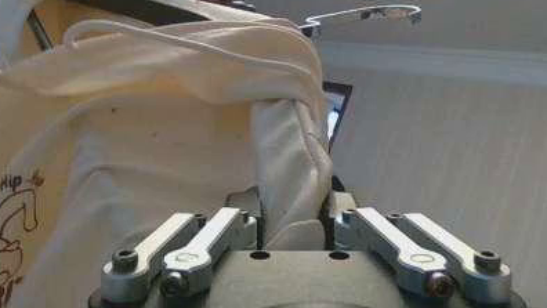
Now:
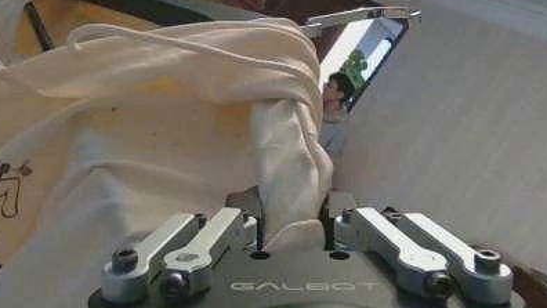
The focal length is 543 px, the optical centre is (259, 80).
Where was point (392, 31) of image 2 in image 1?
[337, 102]
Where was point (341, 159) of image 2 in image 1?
hidden
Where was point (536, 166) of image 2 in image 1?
[505, 201]
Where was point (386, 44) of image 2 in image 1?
[333, 117]
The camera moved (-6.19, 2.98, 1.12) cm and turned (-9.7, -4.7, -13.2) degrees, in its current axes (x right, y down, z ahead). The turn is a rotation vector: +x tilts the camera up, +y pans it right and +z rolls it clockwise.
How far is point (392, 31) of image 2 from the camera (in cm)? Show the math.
Same point in image 1: (337, 102)
Lens distortion: small
Corrected for the turn = (337, 102) rotated by (9.7, 4.7, 13.2) degrees = (387, 33)
Disparity in x = 387 - 392 = -5 px, too small to triangulate
Depth ~ 493.0 cm
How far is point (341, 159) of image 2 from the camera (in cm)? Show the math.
Same point in image 1: hidden, so can't triangulate
Depth ~ 467.1 cm
